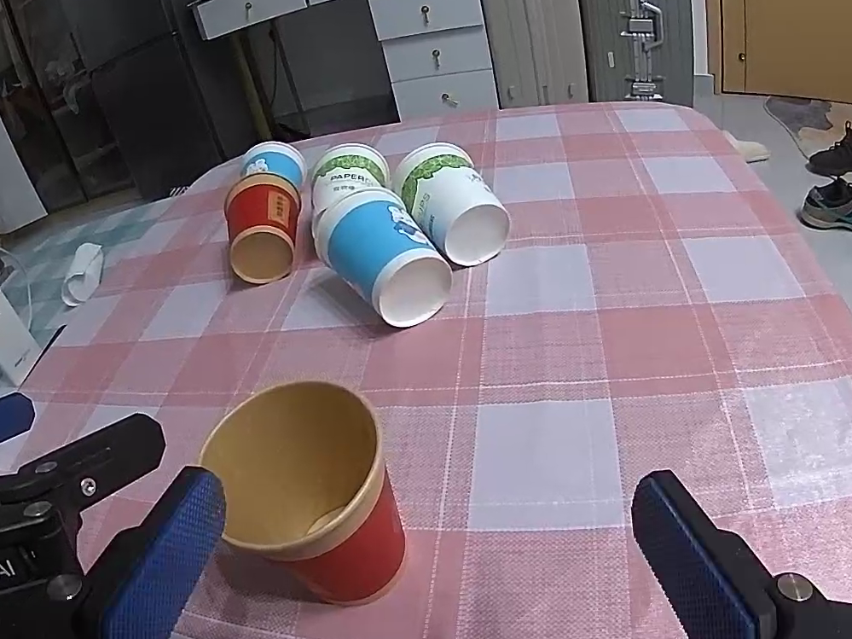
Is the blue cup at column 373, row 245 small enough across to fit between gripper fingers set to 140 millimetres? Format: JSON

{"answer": true}

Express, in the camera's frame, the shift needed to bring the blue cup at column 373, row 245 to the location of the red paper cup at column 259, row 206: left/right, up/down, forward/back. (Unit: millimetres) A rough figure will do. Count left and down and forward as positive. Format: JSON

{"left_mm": 105, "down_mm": -50, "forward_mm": 88}

